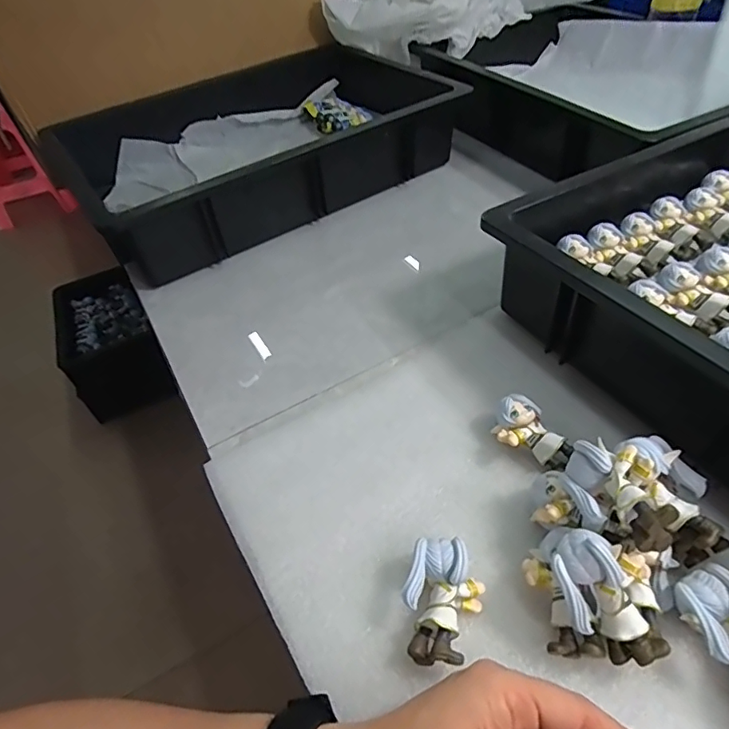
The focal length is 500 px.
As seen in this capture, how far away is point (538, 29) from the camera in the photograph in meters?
0.810

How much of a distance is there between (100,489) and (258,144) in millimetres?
1212

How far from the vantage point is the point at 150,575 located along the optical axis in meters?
1.610

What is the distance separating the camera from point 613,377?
409mm

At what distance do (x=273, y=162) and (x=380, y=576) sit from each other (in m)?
0.397

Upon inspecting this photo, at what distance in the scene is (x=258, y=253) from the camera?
1.829 ft

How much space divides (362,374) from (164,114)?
50.0 cm

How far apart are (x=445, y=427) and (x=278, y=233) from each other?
320 mm

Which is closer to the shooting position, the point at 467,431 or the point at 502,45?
the point at 467,431

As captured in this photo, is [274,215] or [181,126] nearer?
[274,215]

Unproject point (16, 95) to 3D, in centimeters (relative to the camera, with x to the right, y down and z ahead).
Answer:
(-43.0, -33.2, 62.2)

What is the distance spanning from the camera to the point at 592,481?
0.276 metres

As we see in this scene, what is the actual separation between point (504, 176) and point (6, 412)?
4.485 ft

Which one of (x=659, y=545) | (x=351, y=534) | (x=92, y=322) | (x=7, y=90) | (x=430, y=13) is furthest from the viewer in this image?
(x=92, y=322)

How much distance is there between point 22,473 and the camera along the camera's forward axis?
1.405 metres

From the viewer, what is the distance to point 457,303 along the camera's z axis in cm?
46.4

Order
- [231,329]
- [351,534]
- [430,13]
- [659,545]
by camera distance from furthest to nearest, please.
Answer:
[430,13]
[231,329]
[351,534]
[659,545]

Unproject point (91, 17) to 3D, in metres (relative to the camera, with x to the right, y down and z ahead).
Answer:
(-0.327, -0.416, 0.604)

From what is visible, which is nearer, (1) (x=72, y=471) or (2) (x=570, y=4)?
(2) (x=570, y=4)

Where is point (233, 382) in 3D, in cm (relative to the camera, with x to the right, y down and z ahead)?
(-11.0, 1.5, 42.4)

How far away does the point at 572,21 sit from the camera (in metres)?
0.795

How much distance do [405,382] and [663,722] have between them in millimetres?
252

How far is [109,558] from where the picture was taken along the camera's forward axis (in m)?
1.561
